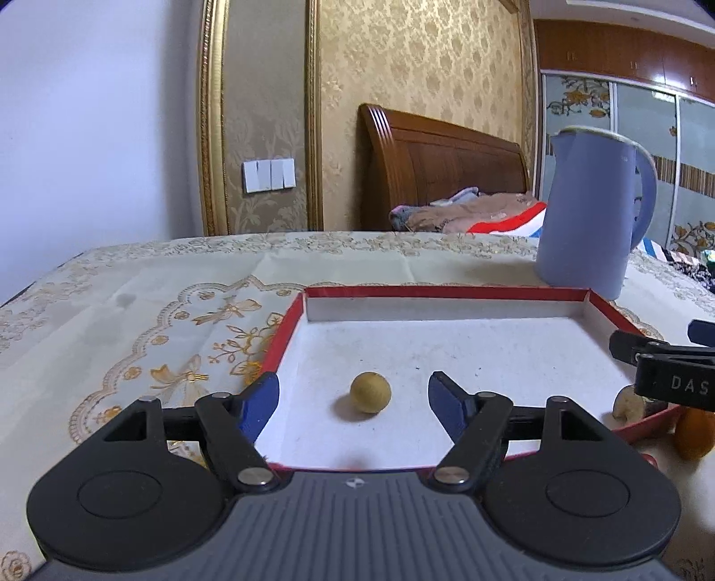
breadth of the small fruit @ 370,392 (m) ... 0.027
Distance (the wooden bed @ 447,179, the small fruit @ 370,392) (m) ... 1.496
nearer item, the wooden bed @ 447,179 vs the tray @ 447,293 ... tray
